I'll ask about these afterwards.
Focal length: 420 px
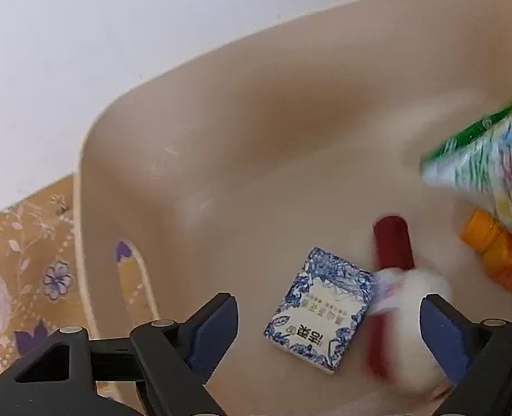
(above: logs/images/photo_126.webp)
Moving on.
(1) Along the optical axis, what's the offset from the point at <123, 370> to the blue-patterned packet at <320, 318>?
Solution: Depth-wise, the blue-patterned packet at <320, 318> exceeds the point at <123, 370> by 12.5 centimetres.
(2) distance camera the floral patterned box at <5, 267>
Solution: The estimated depth of the floral patterned box at <5, 267> from the camera is 30.4 centimetres.
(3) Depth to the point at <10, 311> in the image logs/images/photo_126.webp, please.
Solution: The range from the camera to the point at <10, 311> in the image logs/images/photo_126.webp is 28.9 centimetres.
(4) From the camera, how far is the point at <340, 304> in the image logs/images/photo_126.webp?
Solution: As far as I can tell, the point at <340, 304> in the image logs/images/photo_126.webp is 21.8 centimetres from the camera.
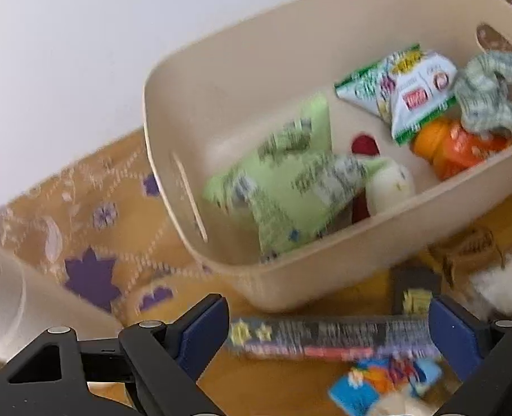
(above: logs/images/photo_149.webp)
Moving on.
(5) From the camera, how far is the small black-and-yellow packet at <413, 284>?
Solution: The small black-and-yellow packet at <413, 284> sits 29.2 centimetres from the camera.
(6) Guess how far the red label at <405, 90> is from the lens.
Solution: The red label at <405, 90> lies at roughly 34.6 centimetres from the camera.
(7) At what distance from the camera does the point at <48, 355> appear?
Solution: The camera is separated from the point at <48, 355> by 8.7 centimetres.
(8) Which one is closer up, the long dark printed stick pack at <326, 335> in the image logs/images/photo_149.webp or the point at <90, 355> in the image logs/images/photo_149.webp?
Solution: For the long dark printed stick pack at <326, 335> in the image logs/images/photo_149.webp versus the point at <90, 355> in the image logs/images/photo_149.webp, closer to the camera is the point at <90, 355> in the image logs/images/photo_149.webp.
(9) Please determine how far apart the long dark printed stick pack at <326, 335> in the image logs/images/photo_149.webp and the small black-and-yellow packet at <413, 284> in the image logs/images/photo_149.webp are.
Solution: A string stretched from the long dark printed stick pack at <326, 335> in the image logs/images/photo_149.webp to the small black-and-yellow packet at <413, 284> in the image logs/images/photo_149.webp would measure 7.6 centimetres.
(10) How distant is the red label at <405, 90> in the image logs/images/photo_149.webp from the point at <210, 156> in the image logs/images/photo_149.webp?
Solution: A straight line from the point at <210, 156> in the image logs/images/photo_149.webp to the red label at <405, 90> in the image logs/images/photo_149.webp would be 19.4 centimetres long.
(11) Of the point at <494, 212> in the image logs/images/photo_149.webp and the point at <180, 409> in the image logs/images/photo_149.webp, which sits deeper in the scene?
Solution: Of the point at <494, 212> in the image logs/images/photo_149.webp and the point at <180, 409> in the image logs/images/photo_149.webp, the one farther from the camera is the point at <494, 212> in the image logs/images/photo_149.webp.
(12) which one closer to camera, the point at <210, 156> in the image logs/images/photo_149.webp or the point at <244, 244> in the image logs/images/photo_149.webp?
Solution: Of the point at <210, 156> in the image logs/images/photo_149.webp and the point at <244, 244> in the image logs/images/photo_149.webp, the shallower in depth is the point at <244, 244> in the image logs/images/photo_149.webp.
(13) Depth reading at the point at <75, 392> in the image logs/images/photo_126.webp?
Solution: Relative to the camera, the point at <75, 392> in the image logs/images/photo_126.webp sits at a depth of 6.9 centimetres.
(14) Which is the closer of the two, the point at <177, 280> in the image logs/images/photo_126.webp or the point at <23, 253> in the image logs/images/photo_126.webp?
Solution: Looking at the point at <177, 280> in the image logs/images/photo_126.webp and the point at <23, 253> in the image logs/images/photo_126.webp, what sits nearer the lens is the point at <177, 280> in the image logs/images/photo_126.webp.
